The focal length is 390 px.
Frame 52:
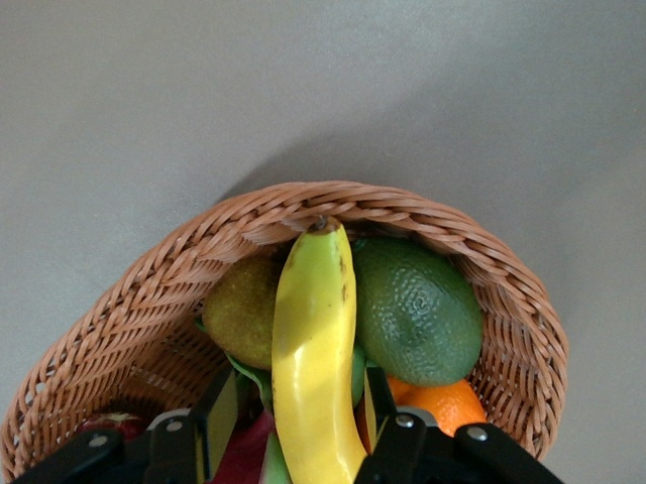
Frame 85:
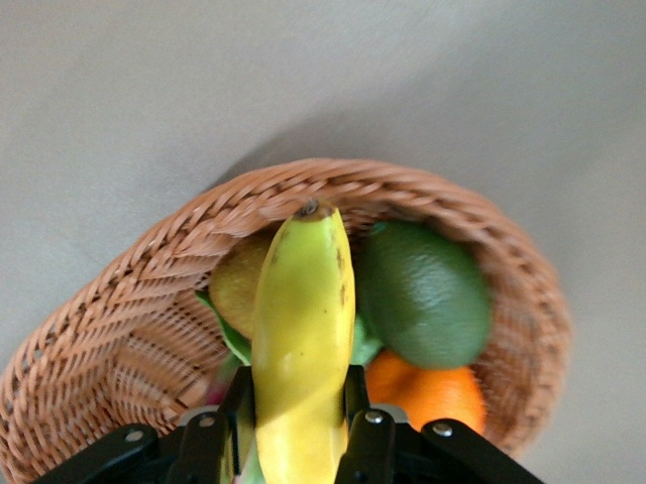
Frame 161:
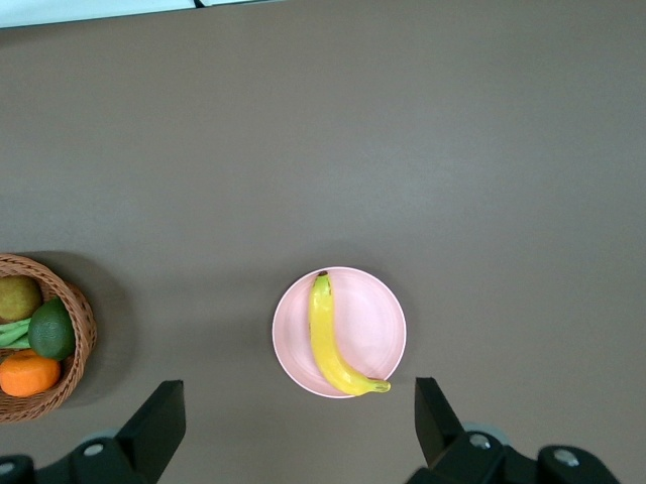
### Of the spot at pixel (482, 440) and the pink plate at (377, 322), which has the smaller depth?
the spot at pixel (482, 440)

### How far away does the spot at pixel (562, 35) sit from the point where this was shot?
22.2 inches

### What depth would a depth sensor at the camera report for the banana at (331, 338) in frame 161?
22.4 inches

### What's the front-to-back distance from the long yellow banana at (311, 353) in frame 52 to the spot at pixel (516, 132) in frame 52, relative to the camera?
2.6 inches

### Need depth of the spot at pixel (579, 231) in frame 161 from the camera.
22.7 inches

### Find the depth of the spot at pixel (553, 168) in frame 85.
9.1 inches

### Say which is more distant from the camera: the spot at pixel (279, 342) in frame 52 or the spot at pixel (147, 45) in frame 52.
the spot at pixel (147, 45) in frame 52

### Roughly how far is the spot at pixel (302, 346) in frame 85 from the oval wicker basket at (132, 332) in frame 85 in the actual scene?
6.2 inches

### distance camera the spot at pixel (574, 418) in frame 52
11.2 inches

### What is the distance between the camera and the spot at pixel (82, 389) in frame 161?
24.4 inches

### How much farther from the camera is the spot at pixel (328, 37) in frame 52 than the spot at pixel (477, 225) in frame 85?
1.6 inches

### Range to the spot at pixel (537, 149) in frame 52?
8.8 inches

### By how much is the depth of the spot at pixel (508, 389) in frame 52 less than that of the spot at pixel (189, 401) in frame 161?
15.8 inches

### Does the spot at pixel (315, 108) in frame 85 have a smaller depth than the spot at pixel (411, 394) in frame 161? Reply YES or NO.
YES

